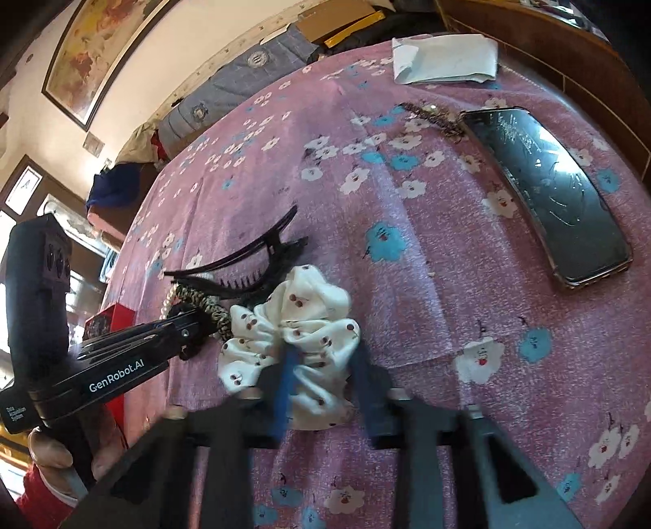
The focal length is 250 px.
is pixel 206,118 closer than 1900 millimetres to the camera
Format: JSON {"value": true}
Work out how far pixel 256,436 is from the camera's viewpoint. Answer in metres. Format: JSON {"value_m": 0.065}
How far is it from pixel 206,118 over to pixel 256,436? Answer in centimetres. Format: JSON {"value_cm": 185.7}
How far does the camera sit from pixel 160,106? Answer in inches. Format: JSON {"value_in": 54.8}
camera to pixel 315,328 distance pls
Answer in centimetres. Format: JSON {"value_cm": 11.8}
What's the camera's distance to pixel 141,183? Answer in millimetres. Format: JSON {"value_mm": 1490}
